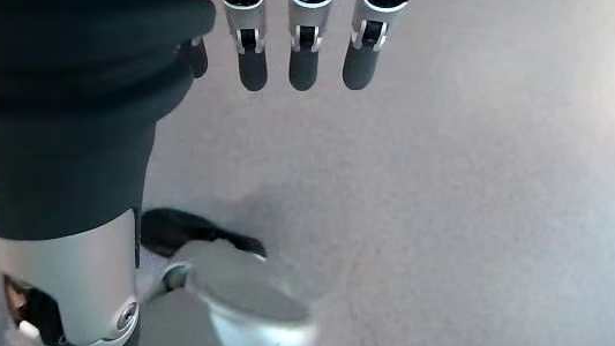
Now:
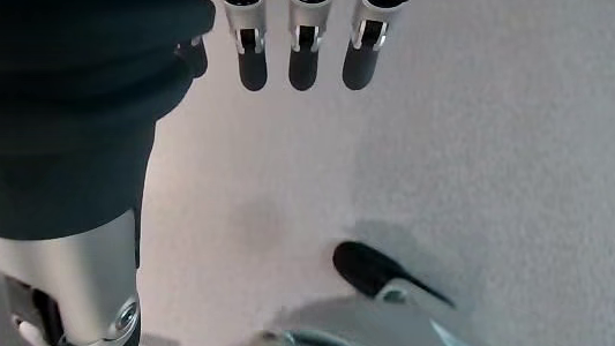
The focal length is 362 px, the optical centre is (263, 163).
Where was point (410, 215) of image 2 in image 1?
[211, 164]
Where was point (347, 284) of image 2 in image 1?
[155, 250]
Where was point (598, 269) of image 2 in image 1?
[371, 182]
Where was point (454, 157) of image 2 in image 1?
[244, 99]
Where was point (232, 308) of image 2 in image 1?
hidden
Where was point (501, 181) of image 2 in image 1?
[288, 117]
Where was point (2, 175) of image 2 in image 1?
on the gripper
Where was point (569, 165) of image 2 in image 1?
[341, 93]
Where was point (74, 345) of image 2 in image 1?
on the gripper
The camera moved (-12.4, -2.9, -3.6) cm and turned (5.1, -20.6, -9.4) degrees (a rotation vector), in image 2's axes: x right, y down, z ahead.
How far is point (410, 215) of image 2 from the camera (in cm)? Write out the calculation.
Same point in image 1: (211, 164)
Lens distortion: small
Without the rotation = (211, 164) rotated by (-5.1, 20.6, 9.4) degrees = (340, 199)
Disparity in x = 340 - 410 = -70 px
Pixels from centre = 340 - 263 = 77 px
Depth = (focal length × move right - pixels from centre × move ahead) / disparity = (362 × (-12.4) - 77 × (-3.6)) / (-70) = (-4488.8 - (-277.2)) / (-70) = -4211.6 / (-70) = 60.2 cm
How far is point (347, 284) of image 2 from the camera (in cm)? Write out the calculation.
Same point in image 1: (155, 250)
Lens distortion: small
Without the rotation = (155, 250) rotated by (-5.1, 20.6, 9.4) degrees = (272, 272)
Disparity in x = 272 - 347 = -75 px
Pixels from centre = 272 - 263 = 9 px
Depth = (focal length × move right - pixels from centre × move ahead) / disparity = (362 × (-12.4) - 9 × (-3.6)) / (-75) = (-4488.8 - (-32.4)) / (-75) = -4456.4 / (-75) = 59.4 cm
